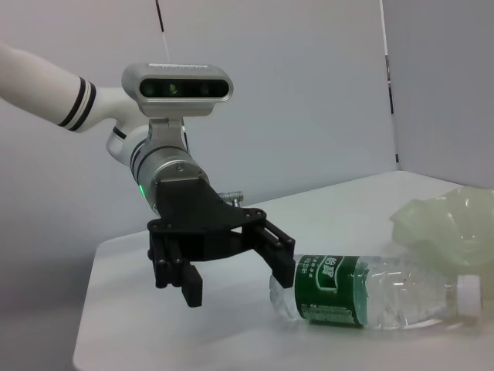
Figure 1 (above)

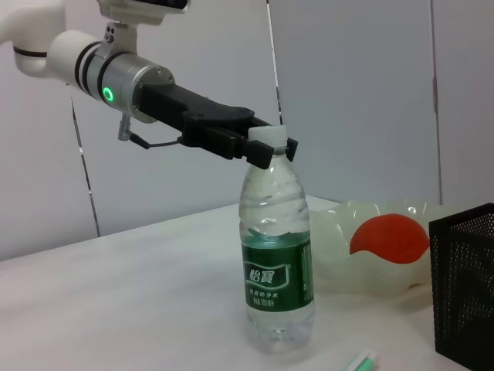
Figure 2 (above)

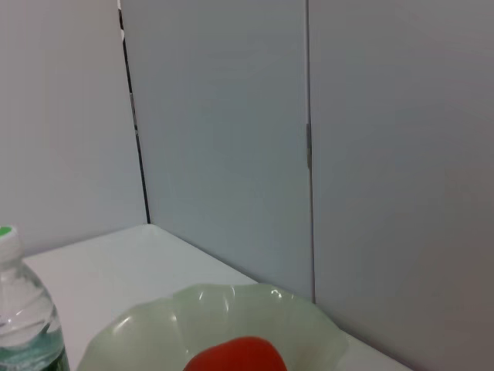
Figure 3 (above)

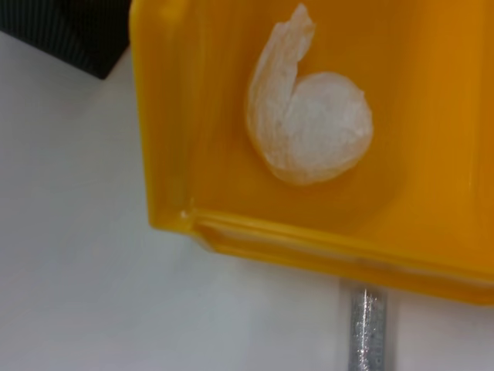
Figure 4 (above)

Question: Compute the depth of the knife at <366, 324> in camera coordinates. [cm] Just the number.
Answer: 19.8

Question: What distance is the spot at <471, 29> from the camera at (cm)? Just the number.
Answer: 23.1

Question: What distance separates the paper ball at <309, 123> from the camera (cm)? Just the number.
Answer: 17.6

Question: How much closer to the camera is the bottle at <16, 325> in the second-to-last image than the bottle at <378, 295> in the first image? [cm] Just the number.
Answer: 8.1

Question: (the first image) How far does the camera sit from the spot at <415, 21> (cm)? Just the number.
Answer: 79.6

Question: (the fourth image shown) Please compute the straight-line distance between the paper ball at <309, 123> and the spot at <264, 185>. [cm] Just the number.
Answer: 4.1

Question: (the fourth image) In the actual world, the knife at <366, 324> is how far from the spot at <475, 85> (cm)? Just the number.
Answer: 12.2

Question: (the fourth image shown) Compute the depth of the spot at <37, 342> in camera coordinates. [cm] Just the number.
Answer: 19.9

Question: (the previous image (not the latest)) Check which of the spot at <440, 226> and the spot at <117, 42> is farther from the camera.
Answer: spot at <117, 42>

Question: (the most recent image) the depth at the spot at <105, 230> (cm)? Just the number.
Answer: 21.3

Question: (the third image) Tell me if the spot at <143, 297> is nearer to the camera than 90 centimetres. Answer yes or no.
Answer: Yes

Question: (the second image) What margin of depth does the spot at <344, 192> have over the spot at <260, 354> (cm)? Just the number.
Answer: 44.1

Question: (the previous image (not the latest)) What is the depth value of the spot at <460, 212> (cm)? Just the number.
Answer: 36.2

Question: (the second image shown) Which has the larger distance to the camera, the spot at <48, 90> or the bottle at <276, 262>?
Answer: spot at <48, 90>

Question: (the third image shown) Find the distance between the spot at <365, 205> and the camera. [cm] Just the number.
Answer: 43.4

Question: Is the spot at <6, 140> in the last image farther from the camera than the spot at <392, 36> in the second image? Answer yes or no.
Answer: No

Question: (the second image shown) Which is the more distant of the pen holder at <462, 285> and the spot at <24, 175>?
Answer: spot at <24, 175>

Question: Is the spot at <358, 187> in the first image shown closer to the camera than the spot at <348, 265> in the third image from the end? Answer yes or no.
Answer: No

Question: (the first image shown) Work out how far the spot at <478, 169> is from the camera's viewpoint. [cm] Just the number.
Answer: 73.0

